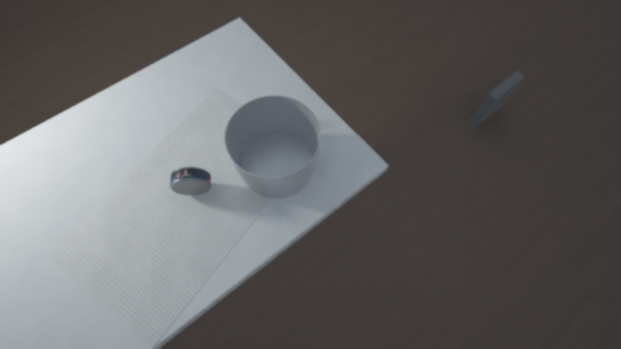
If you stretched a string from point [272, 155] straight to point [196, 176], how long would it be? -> 18.8 cm
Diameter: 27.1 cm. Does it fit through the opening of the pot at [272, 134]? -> no
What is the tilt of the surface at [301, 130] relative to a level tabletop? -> 83 degrees
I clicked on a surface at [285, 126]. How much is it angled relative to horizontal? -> 82 degrees
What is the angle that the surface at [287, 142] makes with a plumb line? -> 90 degrees
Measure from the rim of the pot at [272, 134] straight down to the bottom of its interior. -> 13.4 cm
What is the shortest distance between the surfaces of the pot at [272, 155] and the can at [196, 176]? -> 5.9 cm
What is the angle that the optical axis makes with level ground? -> 65 degrees
